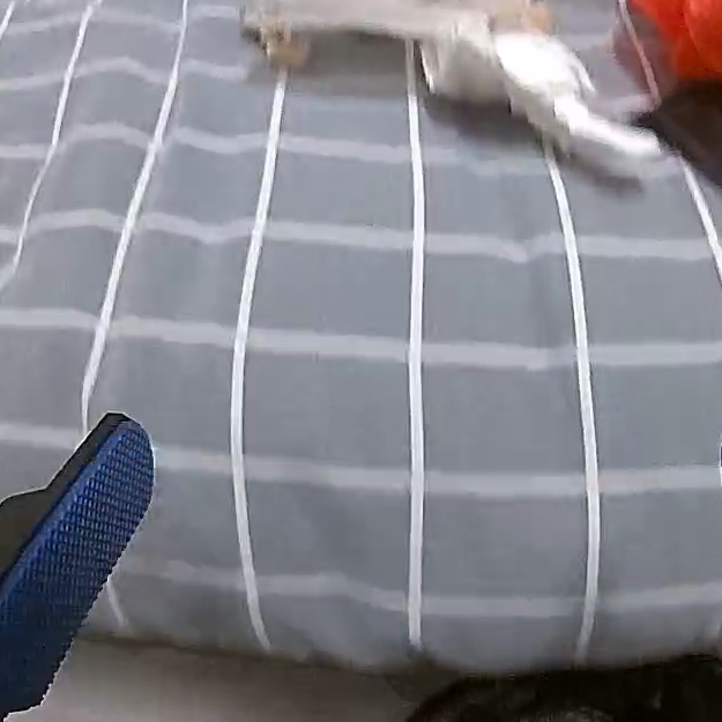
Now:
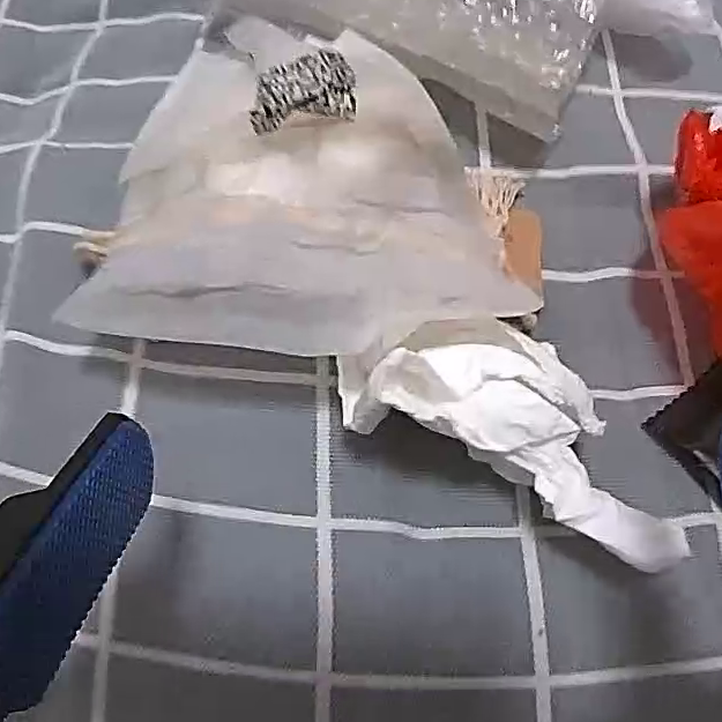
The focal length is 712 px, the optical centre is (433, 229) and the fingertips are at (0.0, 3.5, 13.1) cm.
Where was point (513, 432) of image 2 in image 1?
[538, 80]
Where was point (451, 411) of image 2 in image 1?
[498, 71]
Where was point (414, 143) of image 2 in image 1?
out of view
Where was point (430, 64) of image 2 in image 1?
out of view
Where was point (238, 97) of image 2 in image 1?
out of view
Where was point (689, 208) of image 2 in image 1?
out of view
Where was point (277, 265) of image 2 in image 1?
[384, 9]
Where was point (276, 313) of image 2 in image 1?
[384, 32]
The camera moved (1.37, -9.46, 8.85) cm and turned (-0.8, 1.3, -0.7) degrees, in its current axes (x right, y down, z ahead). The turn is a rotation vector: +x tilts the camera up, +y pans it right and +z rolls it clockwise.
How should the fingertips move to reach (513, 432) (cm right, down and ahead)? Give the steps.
Same point in image 1: (538, 80)
Lens distortion: small
Corrected for the turn = (538, 80) rotated by (0.8, -1.3, 0.7) degrees = (524, 71)
Disparity in y = 71 - 432 = -361 px
Pixels from centre = 71 - 229 = -158 px
Depth = (focal length * move down - pixels from centre * move ahead) / disparity = (712 * (-9.46) - (-158) * 8.85) / (-361) = (-6735.52 - (-1398.3)) / (-361) = -5337.22 / (-361) = 14.8 cm
Right of the camera ≈ 1.7 cm
Down from the camera ≈ 4.4 cm
Offset = (right, down, depth) - fingertips = (1.7, 4.4, 14.8) - (0.0, 3.5, 13.1) = (1.7, 0.9, 1.7) cm
Between the fingers? maybe
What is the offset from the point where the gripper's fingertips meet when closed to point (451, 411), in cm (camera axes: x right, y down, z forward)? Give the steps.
Same point in image 1: (498, 71)
Lens distortion: small
Corrected for the turn = (498, 71) rotated by (0.8, -1.3, 0.7) degrees = (484, 62)
Disparity in y = 62 - 411 = -349 px
Pixels from centre = 62 - 229 = -167 px
Depth = (focal length * move down - pixels from centre * move ahead) / disparity = (712 * (-9.46) - (-167) * 8.85) / (-349) = (-6735.52 - (-1477.95)) / (-349) = -5257.57 / (-349) = 15.1 cm
Right of the camera = (x - centre x) * depth / focal length = (451 - 433) * 15.1 / 712 = 0.4 cm
Down from the camera = (y - centre y) * depth / focal length = (411 - 229) * 15.1 / 712 = 3.9 cm
Offset = (right, down, depth) - fingertips = (0.4, 3.9, 15.1) - (0.0, 3.5, 13.1) = (0.4, 0.4, 2.0) cm
Between the fingers? no
